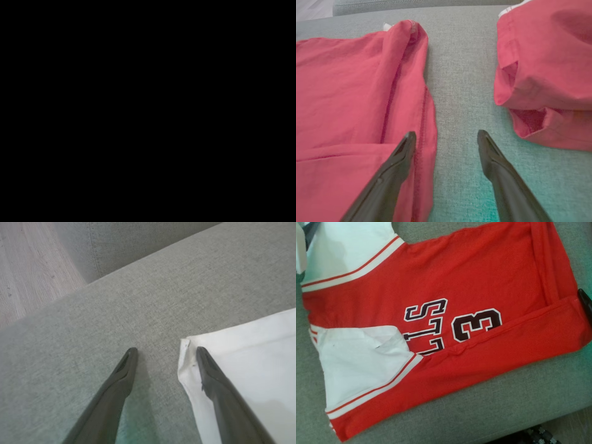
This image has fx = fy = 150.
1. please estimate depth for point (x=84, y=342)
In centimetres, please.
Close to 11.2 centimeters.
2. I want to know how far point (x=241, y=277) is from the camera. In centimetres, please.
Point (x=241, y=277) sits about 11.6 centimeters away.
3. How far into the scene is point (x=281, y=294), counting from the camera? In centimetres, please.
It's roughly 10.6 centimeters from the lens.
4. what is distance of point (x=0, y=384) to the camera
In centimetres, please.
That's 10.6 centimeters.
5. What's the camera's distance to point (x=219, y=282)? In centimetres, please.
It's about 11.6 centimeters away.
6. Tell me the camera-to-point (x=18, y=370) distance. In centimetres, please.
Point (x=18, y=370) sits about 10.9 centimeters away.
